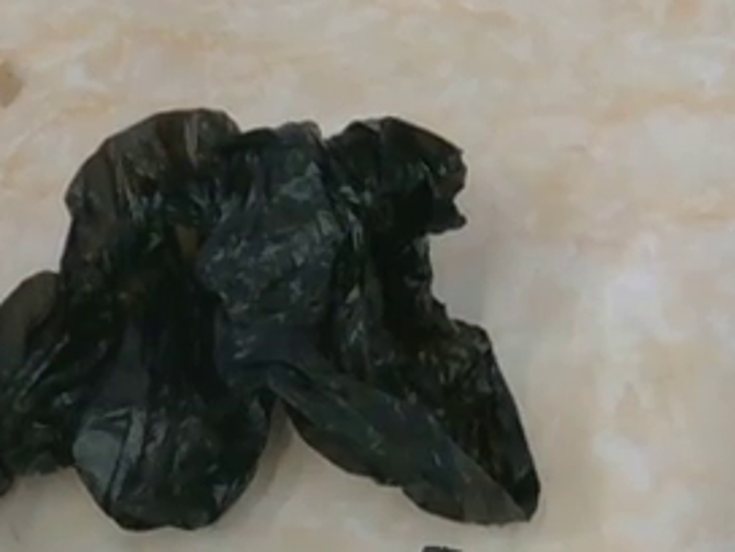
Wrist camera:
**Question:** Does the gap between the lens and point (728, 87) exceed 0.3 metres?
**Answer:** Yes.

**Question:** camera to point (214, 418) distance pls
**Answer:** 0.415 metres.

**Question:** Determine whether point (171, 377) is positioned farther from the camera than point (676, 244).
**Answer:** No.

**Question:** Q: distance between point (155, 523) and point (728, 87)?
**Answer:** 0.289 metres.

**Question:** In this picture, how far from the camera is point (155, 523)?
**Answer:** 0.411 metres.

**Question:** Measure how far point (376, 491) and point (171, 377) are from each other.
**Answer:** 0.089 metres.

